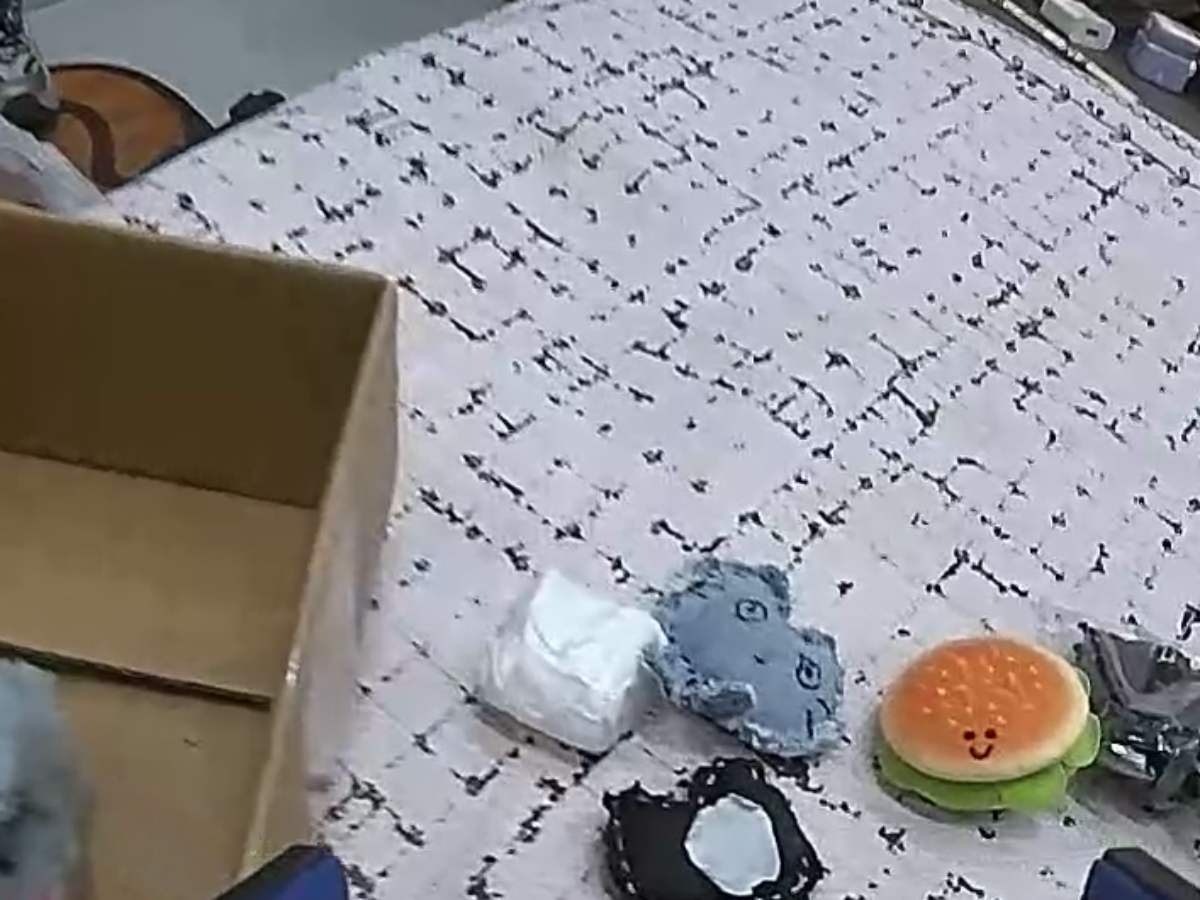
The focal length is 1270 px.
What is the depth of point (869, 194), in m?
0.53
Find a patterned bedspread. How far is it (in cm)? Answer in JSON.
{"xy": [764, 253], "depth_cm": 47.6}
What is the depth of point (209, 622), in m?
0.32
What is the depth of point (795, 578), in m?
0.38
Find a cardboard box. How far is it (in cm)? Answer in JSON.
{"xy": [95, 452], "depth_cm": 33.1}
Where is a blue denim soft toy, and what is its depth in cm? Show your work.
Pixel: (735, 659)
Opposite edges: (663, 599), (840, 700)
Size in the image = sqrt((840 - 663)**2 + (700 - 599)**2) = 204 px
Physical size ~ 5.7 cm
Depth = focal length * physical size / size in the image = 1270 * 5.7 / 204 = 35.5 cm
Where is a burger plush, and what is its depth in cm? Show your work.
Pixel: (990, 720)
Opposite edges: (878, 724), (1095, 724)
Size in the image = 1095 - 878 = 217 px
Physical size ~ 5.9 cm
Depth = focal length * physical size / size in the image = 1270 * 5.9 / 217 = 34.5 cm
